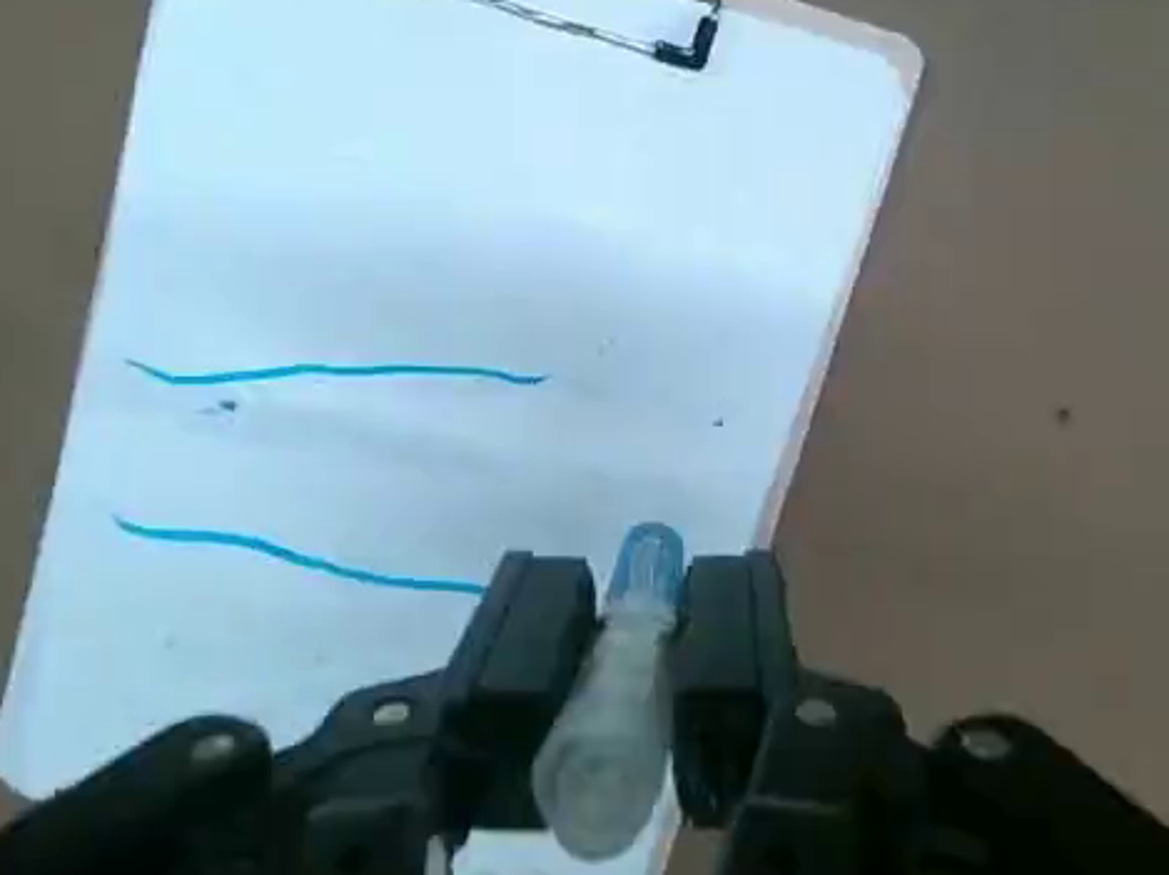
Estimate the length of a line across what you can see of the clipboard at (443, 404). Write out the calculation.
Actual size ≈ 22.1 cm
Edges: (93, 298), (779, 507)
Size in the image = √((779 - 93)² + (507 - 298)²) = 717 px
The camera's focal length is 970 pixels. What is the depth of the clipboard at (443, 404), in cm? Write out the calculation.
Distance from the camera = focal length · actual size / size in the image = 970 · 22.1 / 717 = 29.9 cm
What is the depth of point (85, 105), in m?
0.28
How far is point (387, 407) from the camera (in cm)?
29.9
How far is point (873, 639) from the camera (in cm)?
32.7
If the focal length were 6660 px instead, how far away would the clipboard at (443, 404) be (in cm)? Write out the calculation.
Distance from the camera = focal length · actual size / size in the image = 6660 · 22.1 / 717 = 205.3 cm
